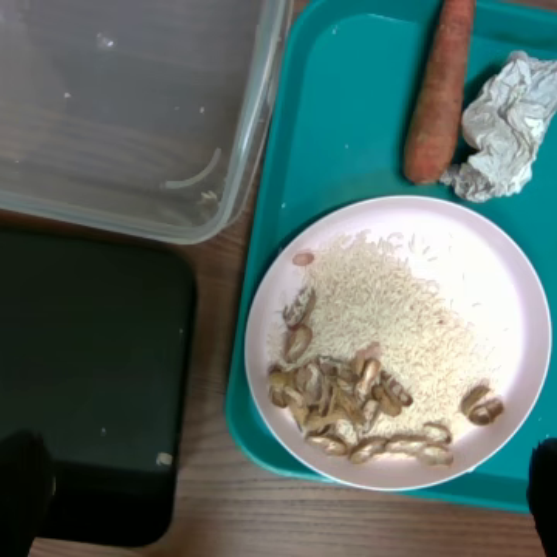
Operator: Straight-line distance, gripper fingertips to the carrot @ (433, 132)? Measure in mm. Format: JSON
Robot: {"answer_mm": 227}
